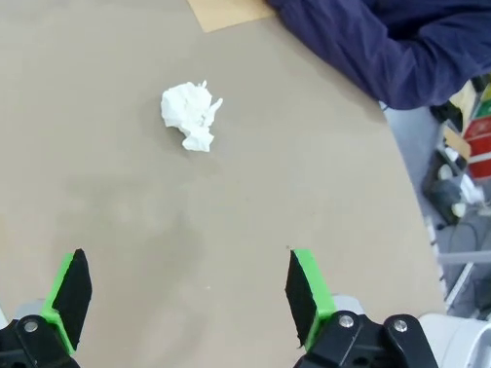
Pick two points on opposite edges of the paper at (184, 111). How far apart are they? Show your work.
Actual size ≈ 6.2 cm
Endpoints: (161, 106), (213, 119)
Size in the image = √((213 − 161)² + (119 − 106)²) = 54 px
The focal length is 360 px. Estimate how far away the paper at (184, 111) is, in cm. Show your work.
Distance = focal length × actual size ÷ size in the image = 360 × 6.2 ÷ 54 = 41.3 cm
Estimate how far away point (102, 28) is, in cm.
41.9
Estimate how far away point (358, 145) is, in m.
0.481
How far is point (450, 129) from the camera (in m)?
1.662
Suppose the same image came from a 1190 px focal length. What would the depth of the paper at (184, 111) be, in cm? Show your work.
Distance = focal length × actual size ÷ size in the image = 1190 × 6.2 ÷ 54 = 136.6 cm
